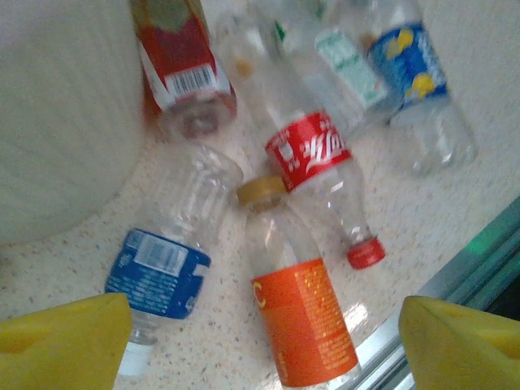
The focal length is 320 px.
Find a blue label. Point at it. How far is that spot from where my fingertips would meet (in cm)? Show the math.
Where the fingertips would meet: at (264, 310), depth ≈ 9.3 cm
Blue label: at (159, 272), depth ≈ 20.0 cm
Ahead = object depth - fingertip depth = 20.0 - 9.3 = 10.7 cm
Right of the fingertips ≈ -6.5 cm
Down from the fingertips ≈ 1.5 cm
Straight-line distance = √(ahead² + right² + down²) = √(10.7² + (-6.5)² + 1.5²) = 12.6 cm
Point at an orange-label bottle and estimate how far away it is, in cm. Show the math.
Position in the image: (311, 343)
Edge pixels: (269, 336), (341, 313)
Span in the image = √((341 - 269)² + (336 - 313)²) = 76 px
Real span ≈ 5.2 cm
Depth = focal length · real span / span in the image = 320 · 5.2 / 76 = 21.9 cm
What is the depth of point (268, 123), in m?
0.258
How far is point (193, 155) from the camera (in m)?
0.228
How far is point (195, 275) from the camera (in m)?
0.213
